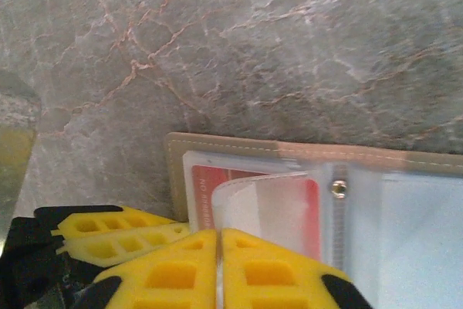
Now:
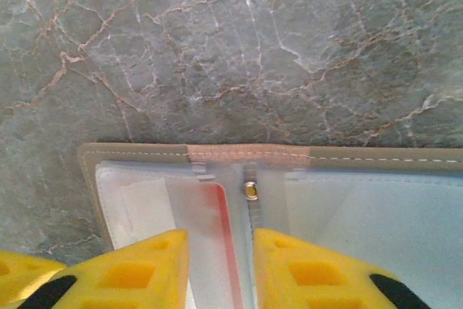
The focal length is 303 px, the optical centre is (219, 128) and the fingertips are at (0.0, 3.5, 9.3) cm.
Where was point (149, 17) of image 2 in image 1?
[216, 31]
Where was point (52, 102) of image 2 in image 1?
[119, 103]
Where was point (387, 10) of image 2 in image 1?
[434, 30]
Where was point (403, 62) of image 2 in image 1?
[447, 74]
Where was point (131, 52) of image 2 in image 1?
[197, 61]
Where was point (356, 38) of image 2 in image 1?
[404, 53]
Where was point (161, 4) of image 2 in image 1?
[228, 21]
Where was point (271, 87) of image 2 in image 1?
[324, 94]
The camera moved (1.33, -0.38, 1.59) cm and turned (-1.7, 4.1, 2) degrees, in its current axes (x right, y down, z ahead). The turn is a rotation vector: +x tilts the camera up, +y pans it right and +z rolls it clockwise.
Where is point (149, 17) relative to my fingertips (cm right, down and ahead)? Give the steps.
Match in image 1: (216, 31)
Lens distortion: small
Without the rotation = (216, 31) rotated by (1.7, -4.1, -2) degrees = (191, 21)
Parallax in x = 191 - 149 = 42 px
Pixels from centre = 191 - 219 = -28 px
Depth = (focal length * move right - pixels from centre * move ahead) / parallax = (303 * 1.33 - (-28) * 1.59) / 42 = (402.99 - (-44.52)) / 42 = 447.51 / 42 = 10.7 cm
Right of the camera = (x - centre x) * depth / focal length = (149 - 219) * 10.7 / 303 = -2.5 cm
Down from the camera = (y - centre y) * depth / focal length = (17 - 128) * 10.7 / 303 = -3.9 cm
From the fingertips = (right, down, depth) - fingertips = (-2.5, -3.9, 10.7) - (0.0, 3.5, 9.3) = (-2.5, -7.4, 1.4) cm
Would the fingertips close on that exact spot? no
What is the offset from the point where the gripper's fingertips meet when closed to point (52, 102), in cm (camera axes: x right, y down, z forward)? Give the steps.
Match in image 1: (119, 103)
Lens distortion: small
Without the rotation = (119, 103) rotated by (1.7, -4.1, -2) degrees = (93, 97)
Parallax in x = 93 - 52 = 41 px
Pixels from centre = 93 - 219 = -126 px
Depth = (focal length * move right - pixels from centre * move ahead) / parallax = (303 * 1.33 - (-126) * 1.59) / 41 = (402.99 - (-200.34)) / 41 = 603.33 / 41 = 14.7 cm
Right of the camera = (x - centre x) * depth / focal length = (52 - 219) * 14.7 / 303 = -8.1 cm
Down from the camera = (y - centre y) * depth / focal length = (102 - 128) * 14.7 / 303 = -1.3 cm
From the fingertips = (right, down, depth) - fingertips = (-8.1, -1.3, 14.7) - (0.0, 3.5, 9.3) = (-8.1, -4.8, 5.4) cm
Would the fingertips close on that exact spot? no
